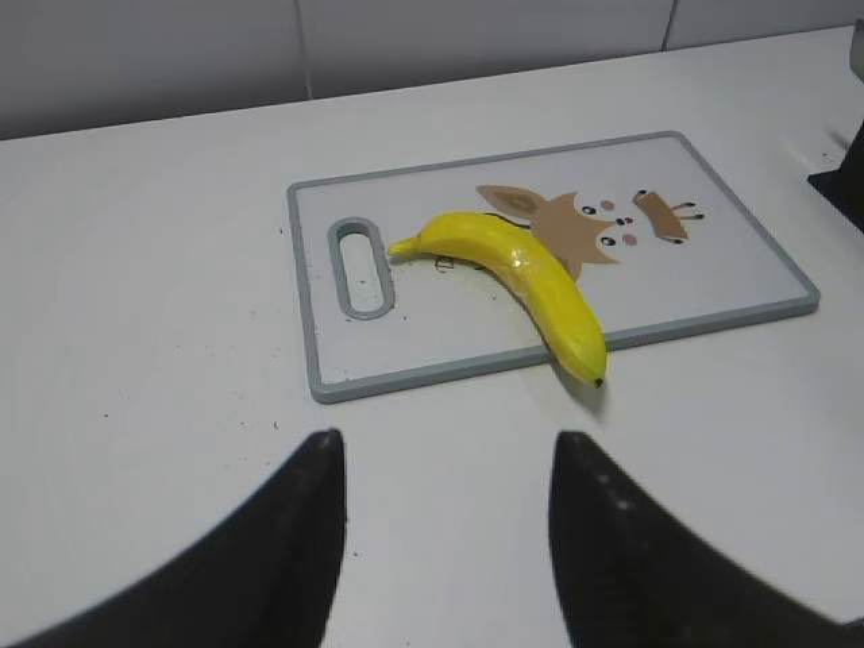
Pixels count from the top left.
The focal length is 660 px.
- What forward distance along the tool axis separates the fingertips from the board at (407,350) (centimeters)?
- about 30.7 cm
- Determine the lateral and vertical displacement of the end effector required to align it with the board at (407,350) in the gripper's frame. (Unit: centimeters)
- 2.2 cm to the left / 11.6 cm down
